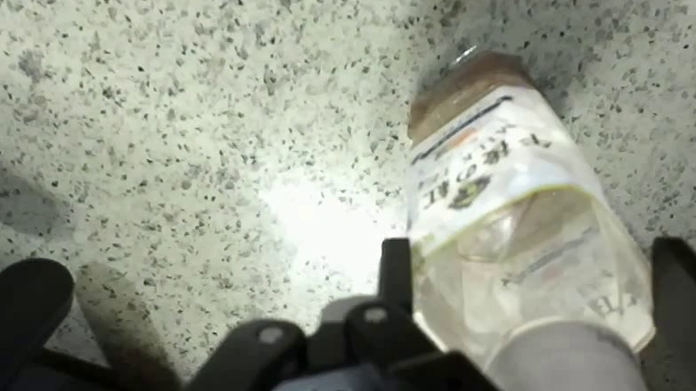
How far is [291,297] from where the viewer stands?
0.356 m

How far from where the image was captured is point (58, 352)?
383 mm

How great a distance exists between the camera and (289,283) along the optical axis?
353 mm

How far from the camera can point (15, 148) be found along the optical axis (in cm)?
34.0

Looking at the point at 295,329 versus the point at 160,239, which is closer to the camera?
the point at 295,329

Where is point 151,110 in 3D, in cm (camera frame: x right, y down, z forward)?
(-9.3, -4.0, 32.6)

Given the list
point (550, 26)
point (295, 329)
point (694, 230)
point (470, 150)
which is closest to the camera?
point (295, 329)

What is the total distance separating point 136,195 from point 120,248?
0.107ft

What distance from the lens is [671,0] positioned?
0.281 m

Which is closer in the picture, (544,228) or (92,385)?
(544,228)

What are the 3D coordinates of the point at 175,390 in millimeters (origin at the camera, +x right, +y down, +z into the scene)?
(-99, 113, 387)

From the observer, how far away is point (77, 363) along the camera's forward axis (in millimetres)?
382

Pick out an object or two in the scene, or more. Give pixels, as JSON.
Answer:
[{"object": "bottle", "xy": [528, 283]}]

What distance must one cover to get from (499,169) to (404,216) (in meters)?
0.141

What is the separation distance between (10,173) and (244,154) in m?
0.118

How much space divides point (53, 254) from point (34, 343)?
7.2 cm

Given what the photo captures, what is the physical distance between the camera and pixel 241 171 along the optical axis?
13.07 inches

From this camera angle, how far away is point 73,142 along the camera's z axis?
335 mm
